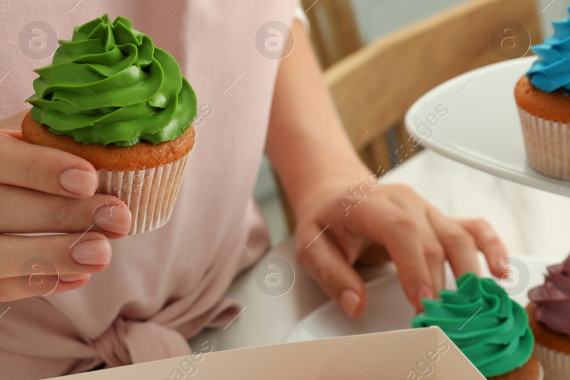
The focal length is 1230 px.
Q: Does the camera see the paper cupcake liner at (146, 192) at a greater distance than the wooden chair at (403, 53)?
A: Nope.
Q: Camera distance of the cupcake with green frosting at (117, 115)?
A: 49.4 cm.
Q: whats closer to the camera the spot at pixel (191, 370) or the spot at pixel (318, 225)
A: The spot at pixel (191, 370).
